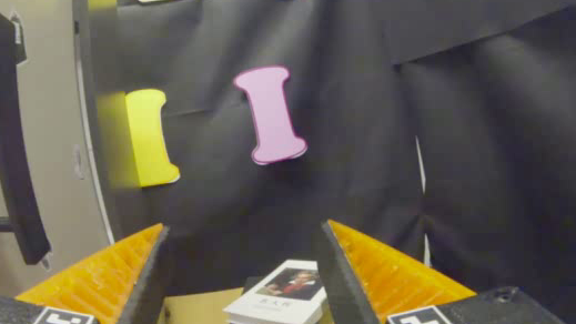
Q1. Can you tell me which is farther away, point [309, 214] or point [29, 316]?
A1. point [309, 214]

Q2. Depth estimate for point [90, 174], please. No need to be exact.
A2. 41 centimetres

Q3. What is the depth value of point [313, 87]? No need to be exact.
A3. 95 centimetres

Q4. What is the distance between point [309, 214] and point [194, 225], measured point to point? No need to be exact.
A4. 31 centimetres

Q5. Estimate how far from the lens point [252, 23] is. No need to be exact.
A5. 91 centimetres

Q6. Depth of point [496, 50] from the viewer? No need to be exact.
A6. 63 centimetres

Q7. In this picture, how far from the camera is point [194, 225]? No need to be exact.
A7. 94 centimetres

